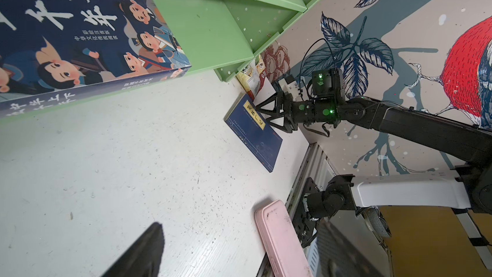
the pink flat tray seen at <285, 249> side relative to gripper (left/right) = right
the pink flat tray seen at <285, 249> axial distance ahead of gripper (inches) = 7.6
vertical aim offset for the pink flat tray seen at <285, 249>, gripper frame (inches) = down 13.2
